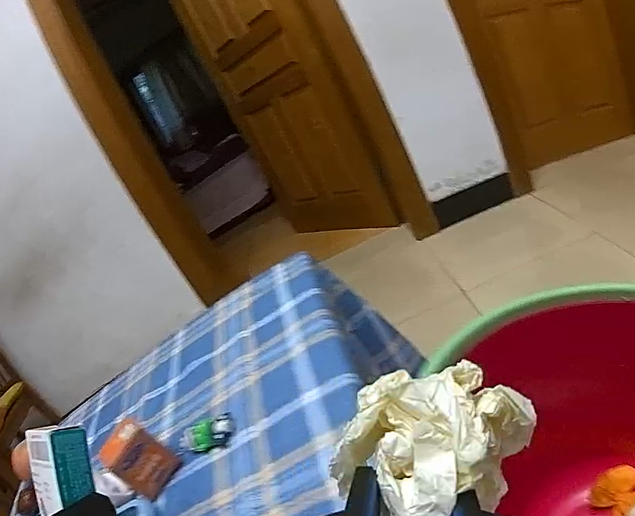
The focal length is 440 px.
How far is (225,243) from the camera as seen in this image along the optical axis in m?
3.35

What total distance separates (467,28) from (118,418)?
5.351 feet

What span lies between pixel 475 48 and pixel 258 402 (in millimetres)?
1585

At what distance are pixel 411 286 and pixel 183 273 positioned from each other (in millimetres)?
899

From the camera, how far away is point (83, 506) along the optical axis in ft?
0.47

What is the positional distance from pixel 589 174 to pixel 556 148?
0.27 m

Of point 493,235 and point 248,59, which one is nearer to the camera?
point 493,235

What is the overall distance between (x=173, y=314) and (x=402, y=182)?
1067 mm

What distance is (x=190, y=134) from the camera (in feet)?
13.04

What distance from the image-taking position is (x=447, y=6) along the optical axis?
139.9cm

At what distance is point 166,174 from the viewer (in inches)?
69.58

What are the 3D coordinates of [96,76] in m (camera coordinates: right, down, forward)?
(-0.875, -0.749, 1.451)

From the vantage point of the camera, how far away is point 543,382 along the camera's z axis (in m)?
0.31

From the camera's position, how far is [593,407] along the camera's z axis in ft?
1.03

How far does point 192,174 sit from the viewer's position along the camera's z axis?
3786mm

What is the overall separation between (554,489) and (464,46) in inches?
61.19

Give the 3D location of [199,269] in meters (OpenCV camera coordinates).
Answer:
(-0.475, 0.028, 1.727)

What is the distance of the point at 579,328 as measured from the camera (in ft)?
0.95

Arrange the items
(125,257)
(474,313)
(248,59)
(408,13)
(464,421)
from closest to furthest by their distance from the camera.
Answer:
(464,421)
(474,313)
(408,13)
(125,257)
(248,59)

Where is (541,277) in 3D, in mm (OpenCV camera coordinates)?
(654, 37, 1174)

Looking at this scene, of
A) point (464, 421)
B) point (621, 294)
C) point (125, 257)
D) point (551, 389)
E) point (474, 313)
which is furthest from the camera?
point (125, 257)

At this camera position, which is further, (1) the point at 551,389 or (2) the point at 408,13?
(2) the point at 408,13

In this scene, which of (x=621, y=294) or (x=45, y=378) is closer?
(x=621, y=294)
